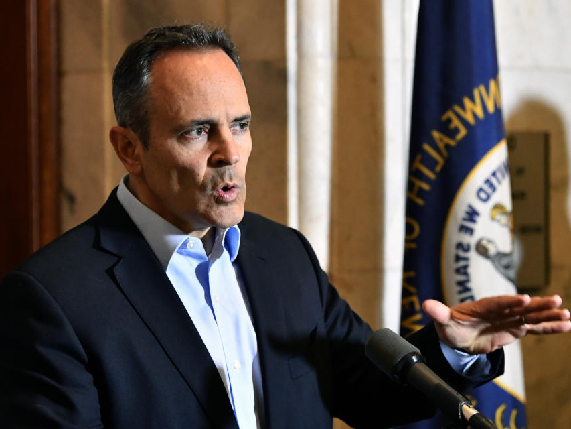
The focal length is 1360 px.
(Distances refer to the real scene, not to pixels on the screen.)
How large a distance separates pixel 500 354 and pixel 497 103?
6.80 ft

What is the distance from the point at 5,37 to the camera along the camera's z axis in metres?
5.03

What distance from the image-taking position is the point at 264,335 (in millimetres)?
3080

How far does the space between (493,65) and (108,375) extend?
8.92ft

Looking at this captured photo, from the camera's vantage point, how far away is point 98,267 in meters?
2.89

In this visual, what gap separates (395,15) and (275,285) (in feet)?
8.27

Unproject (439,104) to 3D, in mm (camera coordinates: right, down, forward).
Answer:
(569, -407, 5016)

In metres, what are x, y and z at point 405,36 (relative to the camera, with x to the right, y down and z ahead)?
(0.49, -0.73, 5.60)

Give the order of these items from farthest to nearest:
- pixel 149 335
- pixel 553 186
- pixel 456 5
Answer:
pixel 553 186 → pixel 456 5 → pixel 149 335

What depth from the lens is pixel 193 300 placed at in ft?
9.88

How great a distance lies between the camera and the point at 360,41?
5.54 metres

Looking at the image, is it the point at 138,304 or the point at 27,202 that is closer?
the point at 138,304

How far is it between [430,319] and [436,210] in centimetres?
42

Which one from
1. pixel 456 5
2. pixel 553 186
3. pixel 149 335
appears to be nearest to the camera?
pixel 149 335

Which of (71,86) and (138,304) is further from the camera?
(71,86)

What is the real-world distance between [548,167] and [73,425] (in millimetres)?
3763

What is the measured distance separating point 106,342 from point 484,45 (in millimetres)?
2655

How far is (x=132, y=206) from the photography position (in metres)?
3.12

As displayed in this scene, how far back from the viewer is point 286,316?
324 cm

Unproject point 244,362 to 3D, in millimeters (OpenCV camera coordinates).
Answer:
(-90, 327, 3005)

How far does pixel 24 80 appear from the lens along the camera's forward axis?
16.7 ft

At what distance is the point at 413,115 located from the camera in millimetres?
5097

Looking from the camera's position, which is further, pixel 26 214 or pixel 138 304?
pixel 26 214
